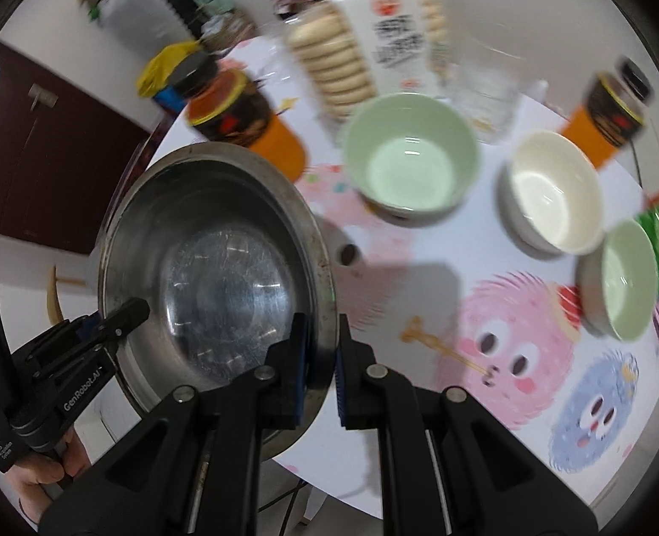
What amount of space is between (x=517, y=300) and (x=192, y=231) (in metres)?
0.287

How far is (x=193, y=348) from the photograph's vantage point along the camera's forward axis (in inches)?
6.94

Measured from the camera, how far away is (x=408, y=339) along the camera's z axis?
225 mm

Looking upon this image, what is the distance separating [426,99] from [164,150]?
1.370ft

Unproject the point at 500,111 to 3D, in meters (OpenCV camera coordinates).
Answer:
(0.166, -0.146, 0.175)

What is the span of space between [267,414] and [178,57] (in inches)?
50.13

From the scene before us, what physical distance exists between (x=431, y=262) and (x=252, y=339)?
0.167m

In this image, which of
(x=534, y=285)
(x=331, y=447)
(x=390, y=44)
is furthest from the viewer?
(x=331, y=447)

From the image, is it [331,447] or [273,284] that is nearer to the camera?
[273,284]

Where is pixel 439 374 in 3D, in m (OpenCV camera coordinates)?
(0.102, 0.099, 0.213)

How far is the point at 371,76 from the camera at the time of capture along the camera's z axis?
0.628 feet

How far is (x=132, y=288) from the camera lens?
0.536 feet

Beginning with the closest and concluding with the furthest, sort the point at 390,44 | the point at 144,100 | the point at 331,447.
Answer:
the point at 390,44
the point at 331,447
the point at 144,100

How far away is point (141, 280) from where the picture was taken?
0.551ft

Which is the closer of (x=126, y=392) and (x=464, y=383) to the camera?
(x=126, y=392)

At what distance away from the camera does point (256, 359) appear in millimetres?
169

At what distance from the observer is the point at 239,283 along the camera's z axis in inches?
6.75

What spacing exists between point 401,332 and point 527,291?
133 mm

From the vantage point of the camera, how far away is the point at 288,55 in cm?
30.5

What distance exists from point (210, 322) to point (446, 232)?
0.714ft

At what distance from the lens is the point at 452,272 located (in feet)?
0.727

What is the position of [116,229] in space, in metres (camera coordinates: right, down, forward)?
(-0.153, -0.026, 0.141)
